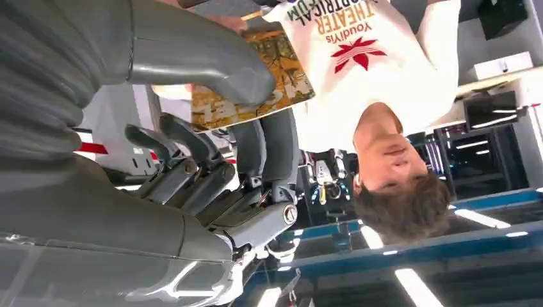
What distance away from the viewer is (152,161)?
1443mm

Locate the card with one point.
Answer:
(282,77)

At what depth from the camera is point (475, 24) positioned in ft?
8.38

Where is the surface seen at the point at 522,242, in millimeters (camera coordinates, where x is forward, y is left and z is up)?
(3721, -3391, -1175)

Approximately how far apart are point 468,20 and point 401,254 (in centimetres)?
314.0

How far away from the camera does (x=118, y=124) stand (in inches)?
51.14

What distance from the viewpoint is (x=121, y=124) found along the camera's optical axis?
1.32 m

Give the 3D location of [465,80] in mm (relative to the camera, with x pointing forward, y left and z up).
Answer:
(2413, -1705, 664)

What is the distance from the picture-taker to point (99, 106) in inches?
50.56

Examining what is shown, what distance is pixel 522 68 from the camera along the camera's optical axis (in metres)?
2.17

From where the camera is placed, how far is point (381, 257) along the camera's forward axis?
411.9 cm

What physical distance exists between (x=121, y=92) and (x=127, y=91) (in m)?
0.05

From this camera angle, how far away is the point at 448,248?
3939mm
